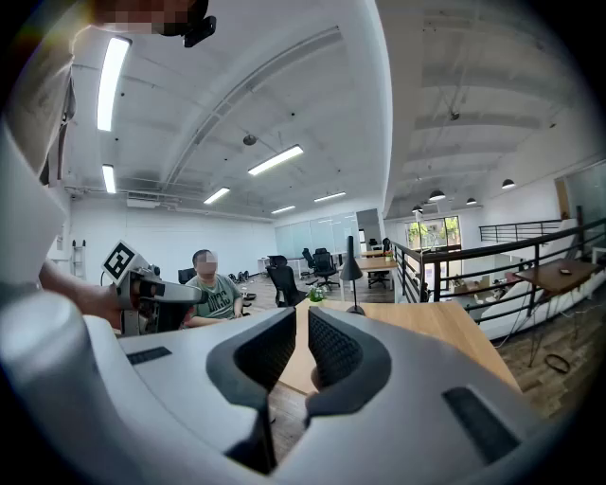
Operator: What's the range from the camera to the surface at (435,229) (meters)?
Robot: 4.815
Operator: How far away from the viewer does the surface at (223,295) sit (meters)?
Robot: 1.147
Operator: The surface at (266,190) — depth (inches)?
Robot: 219.3
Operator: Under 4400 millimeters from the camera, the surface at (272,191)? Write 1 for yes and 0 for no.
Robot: 0
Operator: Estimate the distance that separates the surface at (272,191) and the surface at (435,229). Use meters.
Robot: 7.197
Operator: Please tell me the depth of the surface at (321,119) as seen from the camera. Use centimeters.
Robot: 234.3
